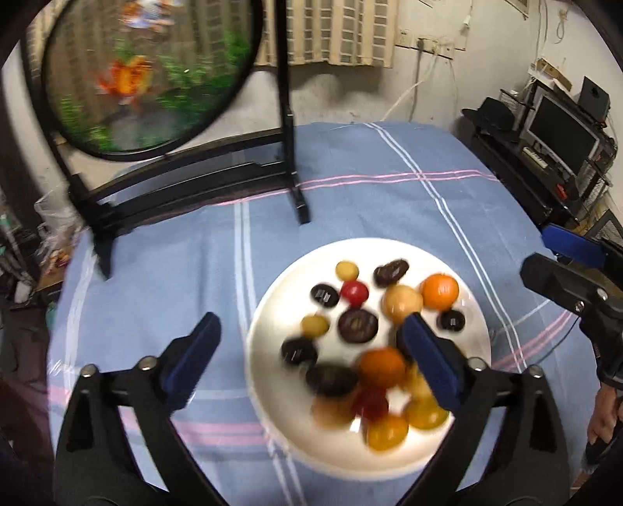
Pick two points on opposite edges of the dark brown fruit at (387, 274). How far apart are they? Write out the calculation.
Actual size ≈ 4.3 cm
Opposite edges: (373, 280), (409, 266)
Apparent size = √((409 − 373)² + (280 − 266)²) = 39 px
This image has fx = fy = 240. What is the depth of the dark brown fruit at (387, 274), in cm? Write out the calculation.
Depth = focal length × actual size / apparent size = 240 × 4.3 / 39 = 26.5 cm
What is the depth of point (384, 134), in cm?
45.8
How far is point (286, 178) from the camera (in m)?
0.349
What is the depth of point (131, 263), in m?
0.289
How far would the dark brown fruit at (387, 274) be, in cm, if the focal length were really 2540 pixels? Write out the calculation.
Depth = focal length × actual size / apparent size = 2540 × 4.3 / 39 = 280.1 cm
